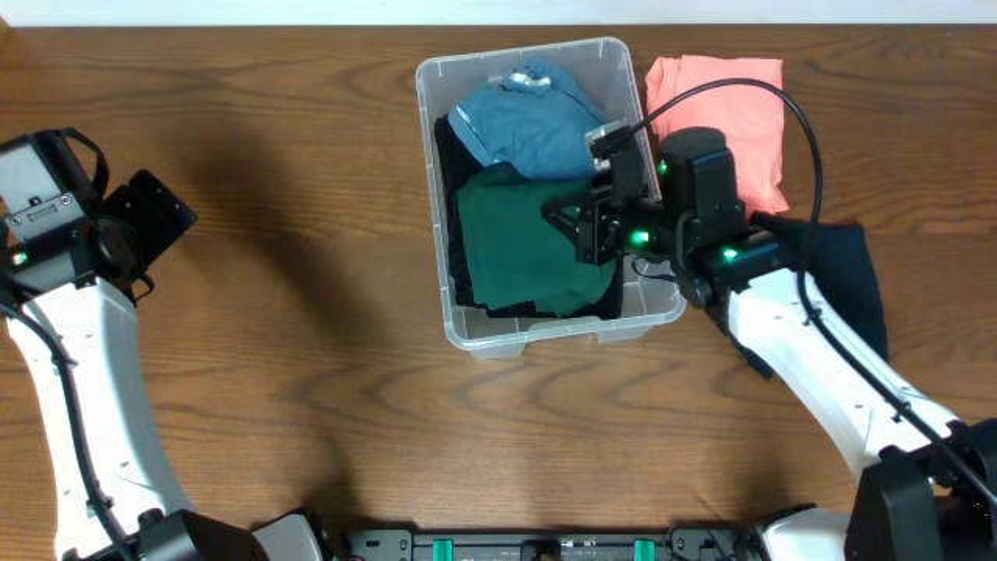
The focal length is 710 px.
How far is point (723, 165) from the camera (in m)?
0.588
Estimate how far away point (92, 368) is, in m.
0.440
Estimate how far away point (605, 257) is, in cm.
71.0
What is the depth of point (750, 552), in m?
0.697
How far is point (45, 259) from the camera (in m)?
0.477
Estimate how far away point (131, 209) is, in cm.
65.1
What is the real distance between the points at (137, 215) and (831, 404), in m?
0.601
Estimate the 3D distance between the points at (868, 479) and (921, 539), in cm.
4.4
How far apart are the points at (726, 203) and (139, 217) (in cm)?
52.8
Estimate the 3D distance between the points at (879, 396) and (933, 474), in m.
0.059
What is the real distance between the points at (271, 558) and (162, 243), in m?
0.303
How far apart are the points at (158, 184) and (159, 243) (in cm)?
6.0
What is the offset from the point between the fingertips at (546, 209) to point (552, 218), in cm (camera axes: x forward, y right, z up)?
-1.1, 0.6, -1.1
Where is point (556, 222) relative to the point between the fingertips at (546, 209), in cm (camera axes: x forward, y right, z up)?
-1.6, 1.1, -1.5
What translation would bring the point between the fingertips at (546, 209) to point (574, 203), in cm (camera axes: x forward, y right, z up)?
-4.9, 2.6, 0.2
